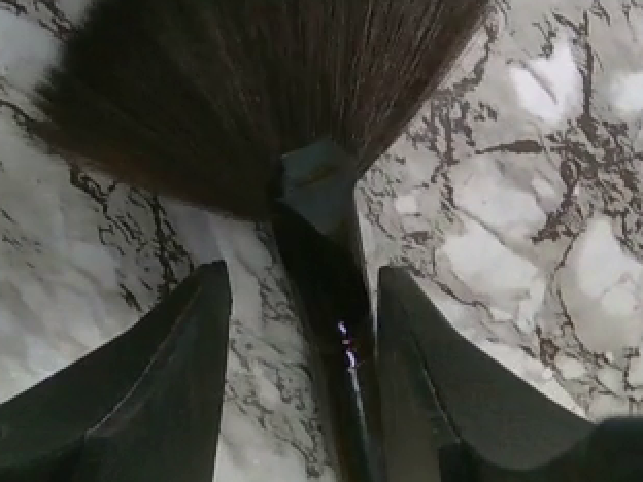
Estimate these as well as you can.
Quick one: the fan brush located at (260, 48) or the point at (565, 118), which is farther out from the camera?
point at (565, 118)
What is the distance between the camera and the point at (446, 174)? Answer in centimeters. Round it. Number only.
16
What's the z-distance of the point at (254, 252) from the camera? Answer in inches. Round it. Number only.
6
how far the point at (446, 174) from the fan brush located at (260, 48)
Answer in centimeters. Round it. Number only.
5
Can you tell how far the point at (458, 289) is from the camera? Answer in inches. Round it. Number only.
7
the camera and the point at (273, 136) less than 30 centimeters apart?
yes
